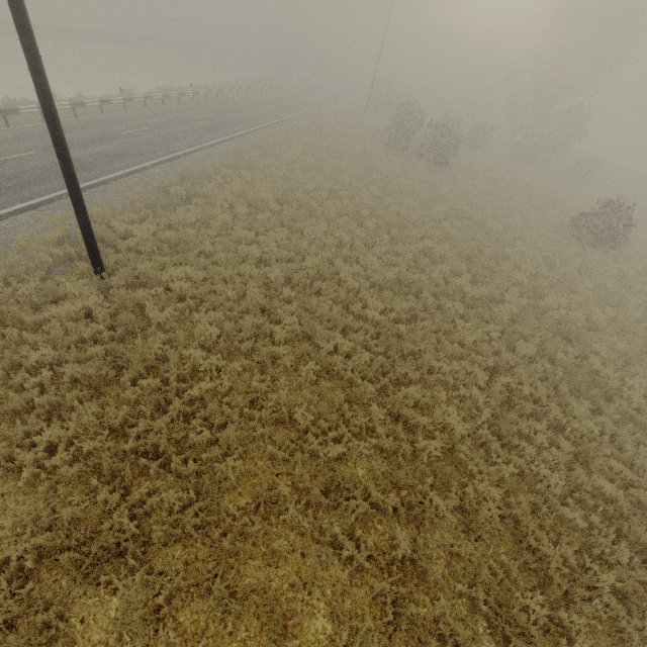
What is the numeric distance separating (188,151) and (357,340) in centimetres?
1642

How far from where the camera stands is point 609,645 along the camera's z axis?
17.7ft

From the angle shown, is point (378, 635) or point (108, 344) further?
point (108, 344)

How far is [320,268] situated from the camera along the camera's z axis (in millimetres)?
11352

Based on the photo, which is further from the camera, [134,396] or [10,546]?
[134,396]

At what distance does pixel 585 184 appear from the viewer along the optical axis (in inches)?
1262

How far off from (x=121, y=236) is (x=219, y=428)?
27.1 ft

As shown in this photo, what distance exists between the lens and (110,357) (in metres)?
7.20

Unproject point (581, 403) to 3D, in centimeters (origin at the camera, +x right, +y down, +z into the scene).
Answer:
(739, 230, 925)

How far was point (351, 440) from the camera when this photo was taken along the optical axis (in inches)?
282

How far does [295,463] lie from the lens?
260 inches

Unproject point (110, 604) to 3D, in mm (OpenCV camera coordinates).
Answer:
(-3089, 4072, 4695)

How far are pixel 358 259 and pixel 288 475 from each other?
30.1 ft

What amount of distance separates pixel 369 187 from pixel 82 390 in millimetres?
17315

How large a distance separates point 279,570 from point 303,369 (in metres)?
4.00

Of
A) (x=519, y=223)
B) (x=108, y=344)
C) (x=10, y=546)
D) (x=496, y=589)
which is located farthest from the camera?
(x=519, y=223)

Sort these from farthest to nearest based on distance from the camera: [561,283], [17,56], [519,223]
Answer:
[17,56]
[519,223]
[561,283]

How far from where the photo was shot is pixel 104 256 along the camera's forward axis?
400 inches

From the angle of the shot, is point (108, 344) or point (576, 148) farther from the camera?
point (576, 148)

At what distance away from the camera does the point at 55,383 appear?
6680 millimetres

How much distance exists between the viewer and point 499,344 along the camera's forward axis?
34.0ft
